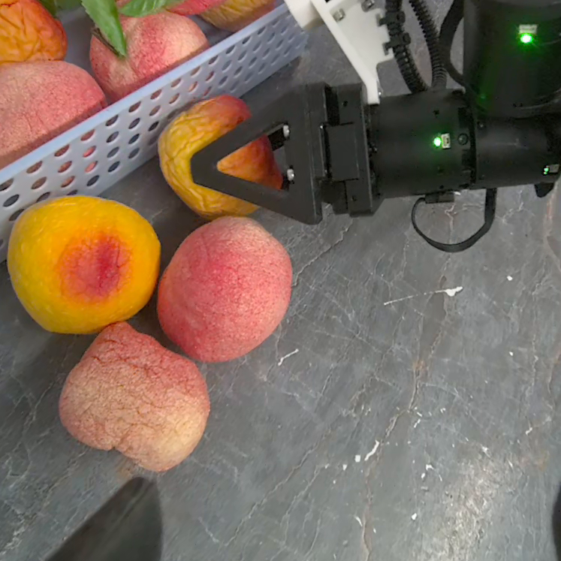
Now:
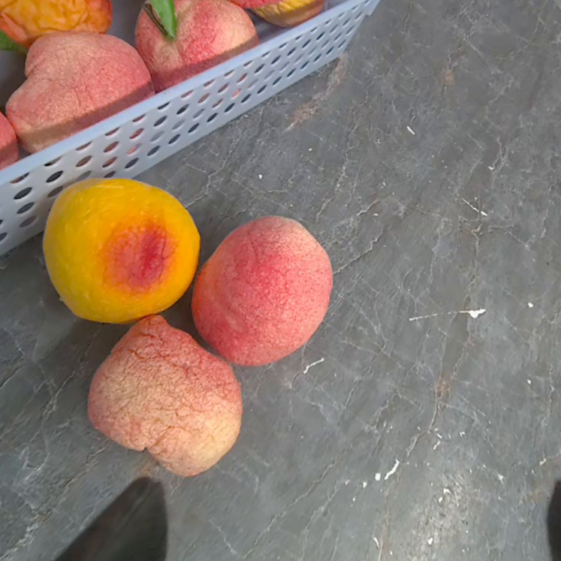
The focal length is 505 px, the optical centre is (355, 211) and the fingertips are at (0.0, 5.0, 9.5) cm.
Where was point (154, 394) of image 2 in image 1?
[115, 395]
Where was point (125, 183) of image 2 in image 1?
[78, 200]
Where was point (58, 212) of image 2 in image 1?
[16, 233]
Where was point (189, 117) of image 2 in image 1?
[144, 131]
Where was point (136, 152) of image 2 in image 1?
[94, 169]
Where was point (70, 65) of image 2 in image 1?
[21, 93]
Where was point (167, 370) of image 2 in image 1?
[128, 371]
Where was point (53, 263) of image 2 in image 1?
[16, 281]
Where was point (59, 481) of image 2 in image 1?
[42, 486]
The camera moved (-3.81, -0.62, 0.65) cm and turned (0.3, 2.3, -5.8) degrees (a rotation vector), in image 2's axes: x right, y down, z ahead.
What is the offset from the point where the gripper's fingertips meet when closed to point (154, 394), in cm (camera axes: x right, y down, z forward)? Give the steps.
Same point in image 1: (115, 395)
Lens distortion: small
With the camera's turn undone = (115, 395) rotated by (-0.3, -2.3, 5.8) degrees = (71, 375)
Disparity in x = 71 - 154 = -83 px
Pixels from centre = 71 - 355 = -284 px
Depth = (focal length · move right - pixels from centre · move ahead) / disparity = (505 · (-3.81) - (-284) · 0.65) / (-83) = (-1924.05 - (-184.6)) / (-83) = -1739.45 / (-83) = 21.0 cm
Right of the camera ≈ -8.4 cm
Down from the camera ≈ 7.1 cm
Offset = (right, down, depth) - fingertips = (-8.4, 7.1, 21.0) - (0.0, 5.0, 9.5) = (-8.4, 2.1, 11.5) cm
If I closed now, would that point be between the fingertips? no
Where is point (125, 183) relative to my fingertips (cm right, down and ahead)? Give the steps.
Same point in image 1: (78, 200)
Lens distortion: small
With the camera's turn undone = (78, 200) rotated by (-0.3, -2.3, 5.8) degrees = (54, 173)
Disparity in x = 54 - 125 = -71 px
Pixels from centre = 54 - 355 = -301 px
Depth = (focal length · move right - pixels from centre · move ahead) / disparity = (505 · (-3.81) - (-301) · 0.65) / (-71) = (-1924.05 - (-195.65)) / (-71) = -1728.4 / (-71) = 24.3 cm
Right of the camera ≈ -11.1 cm
Down from the camera ≈ -1.2 cm
Offset = (right, down, depth) - fingertips = (-11.1, -1.2, 24.3) - (0.0, 5.0, 9.5) = (-11.1, -6.2, 14.8) cm
If I closed now, would that point be between the fingertips? no
